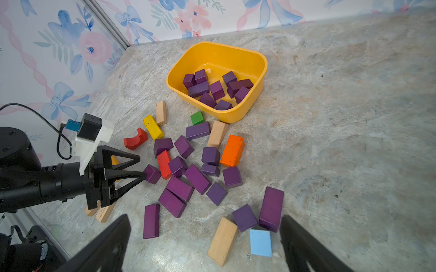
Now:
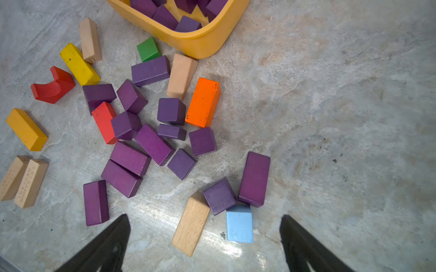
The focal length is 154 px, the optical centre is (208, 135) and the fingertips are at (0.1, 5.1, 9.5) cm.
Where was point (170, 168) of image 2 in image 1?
[208, 196]
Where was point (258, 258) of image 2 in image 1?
out of view
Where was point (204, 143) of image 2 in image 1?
[233, 176]
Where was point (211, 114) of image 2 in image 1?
[237, 158]
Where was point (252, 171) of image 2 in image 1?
[269, 201]
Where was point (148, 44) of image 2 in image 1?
[197, 115]
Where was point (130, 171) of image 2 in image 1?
[179, 197]
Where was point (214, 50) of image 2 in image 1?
[239, 118]
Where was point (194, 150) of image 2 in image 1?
[226, 182]
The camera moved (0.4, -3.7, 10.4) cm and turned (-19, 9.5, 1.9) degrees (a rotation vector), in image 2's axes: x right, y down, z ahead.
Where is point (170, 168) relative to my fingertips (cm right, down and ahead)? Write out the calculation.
In image 1: (208, 196)
Lens distortion: small, but non-square pixels can throw off triangulation
Estimated depth ~ 22.5 cm
Right of the camera ~ -5.5 cm
Down from the camera ~ 4.5 cm
From the fingertips = (right, down, depth) - fingertips = (-5.5, 4.5, 22.5) - (0.1, 5.1, 9.5) = (-5.6, -0.6, 13.0) cm
Between the fingers? no
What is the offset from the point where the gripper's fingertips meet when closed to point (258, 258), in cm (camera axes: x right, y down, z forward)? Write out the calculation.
In image 1: out of view, so can't triangulate
Estimated depth ~ 20.6 cm
Right of the camera ~ 6.8 cm
Down from the camera ~ 15.5 cm
From the fingertips = (right, down, depth) - fingertips = (6.8, 15.5, 20.6) - (0.1, 5.1, 9.5) = (6.7, 10.4, 11.1) cm
Between the fingers? no
